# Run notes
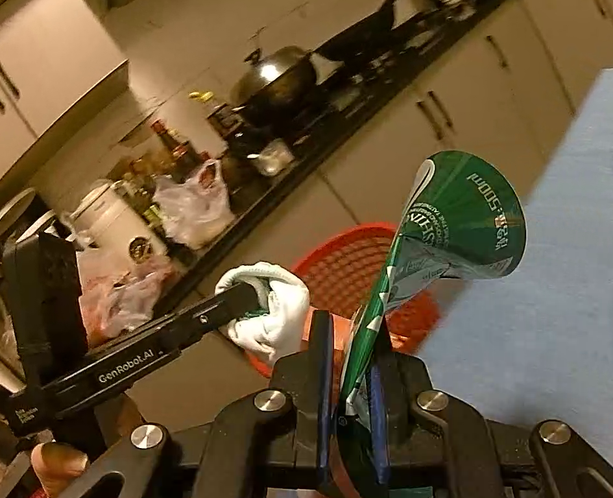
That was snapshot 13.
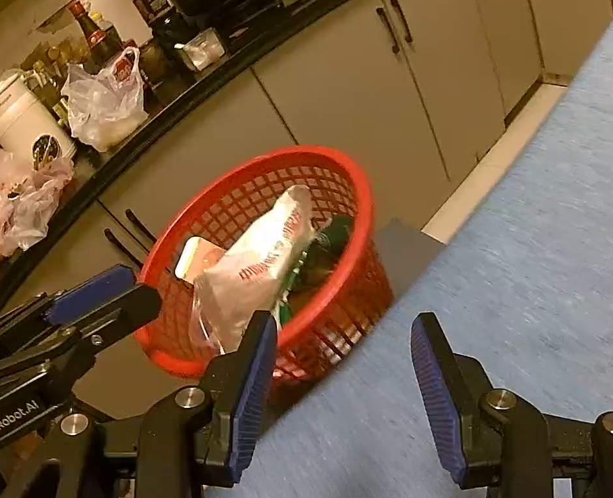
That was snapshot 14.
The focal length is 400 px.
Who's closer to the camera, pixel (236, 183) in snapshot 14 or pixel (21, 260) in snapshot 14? Pixel (236, 183) in snapshot 14.
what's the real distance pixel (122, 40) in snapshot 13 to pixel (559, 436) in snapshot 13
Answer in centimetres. 147 cm.
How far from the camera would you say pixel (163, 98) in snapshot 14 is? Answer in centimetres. 71 cm.
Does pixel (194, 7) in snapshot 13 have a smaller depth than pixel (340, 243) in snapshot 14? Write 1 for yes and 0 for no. 0
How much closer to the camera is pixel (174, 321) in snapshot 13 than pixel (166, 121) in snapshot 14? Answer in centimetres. 46 cm.
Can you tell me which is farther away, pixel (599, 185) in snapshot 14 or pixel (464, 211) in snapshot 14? Pixel (464, 211) in snapshot 14.
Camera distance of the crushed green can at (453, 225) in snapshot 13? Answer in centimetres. 12 cm.
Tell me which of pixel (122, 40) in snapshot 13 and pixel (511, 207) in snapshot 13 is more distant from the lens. Pixel (122, 40) in snapshot 13.
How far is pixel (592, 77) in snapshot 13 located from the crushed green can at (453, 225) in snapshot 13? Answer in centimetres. 165 cm.
